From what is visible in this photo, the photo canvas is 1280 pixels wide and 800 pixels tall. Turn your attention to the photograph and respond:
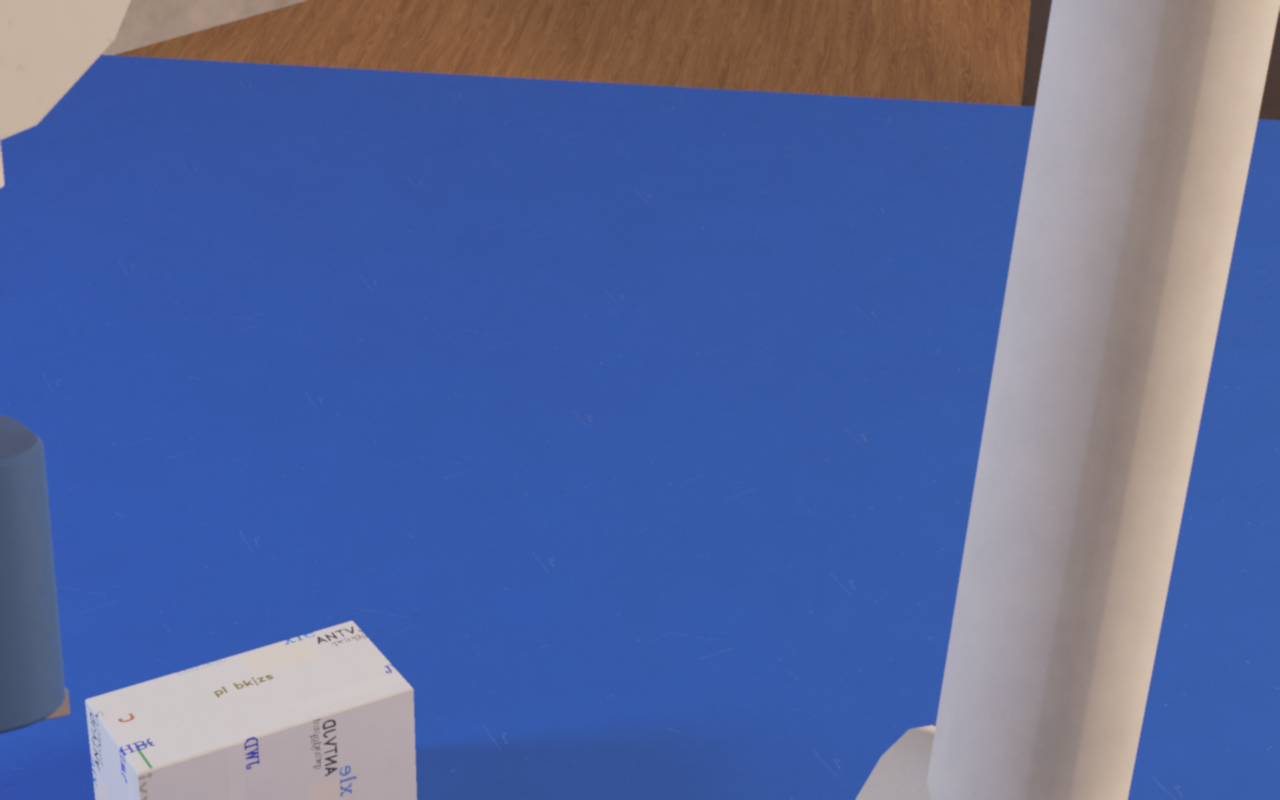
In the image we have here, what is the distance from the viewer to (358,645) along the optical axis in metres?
1.263

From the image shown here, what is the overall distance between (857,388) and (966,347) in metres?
0.094

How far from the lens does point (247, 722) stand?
1.207 m

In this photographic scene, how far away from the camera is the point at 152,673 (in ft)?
4.517

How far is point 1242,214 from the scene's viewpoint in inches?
74.79

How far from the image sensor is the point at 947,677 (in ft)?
3.368

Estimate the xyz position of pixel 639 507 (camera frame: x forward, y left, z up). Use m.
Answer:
(1.530, 0.000, -0.062)

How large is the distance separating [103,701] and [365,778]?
0.125m

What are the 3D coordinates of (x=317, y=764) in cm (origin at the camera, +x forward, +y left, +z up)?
(122.3, 14.8, -16.7)

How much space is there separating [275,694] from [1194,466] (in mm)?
617

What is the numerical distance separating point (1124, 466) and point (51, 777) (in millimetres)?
593

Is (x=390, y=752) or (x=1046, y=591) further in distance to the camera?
(x=390, y=752)

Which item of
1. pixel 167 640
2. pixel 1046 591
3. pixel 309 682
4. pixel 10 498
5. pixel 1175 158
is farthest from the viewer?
pixel 167 640

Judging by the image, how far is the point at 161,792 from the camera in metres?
1.183

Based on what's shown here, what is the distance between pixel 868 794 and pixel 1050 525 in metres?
0.148

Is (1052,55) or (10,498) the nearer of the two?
(10,498)

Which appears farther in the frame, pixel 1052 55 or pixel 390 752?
pixel 390 752

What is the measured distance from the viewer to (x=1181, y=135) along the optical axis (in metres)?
0.914

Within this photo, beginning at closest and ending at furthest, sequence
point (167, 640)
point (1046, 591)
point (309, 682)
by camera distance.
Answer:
1. point (1046, 591)
2. point (309, 682)
3. point (167, 640)

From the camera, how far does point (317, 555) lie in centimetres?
148.0

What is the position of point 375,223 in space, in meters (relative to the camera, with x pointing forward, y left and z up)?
(1.865, 0.185, 0.123)

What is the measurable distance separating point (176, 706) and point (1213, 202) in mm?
543

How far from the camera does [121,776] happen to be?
3.928ft
